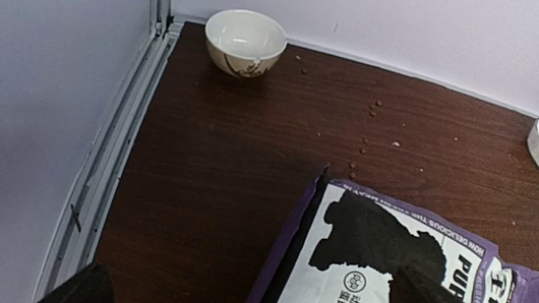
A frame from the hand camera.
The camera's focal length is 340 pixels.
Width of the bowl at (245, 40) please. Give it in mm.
around 113mm
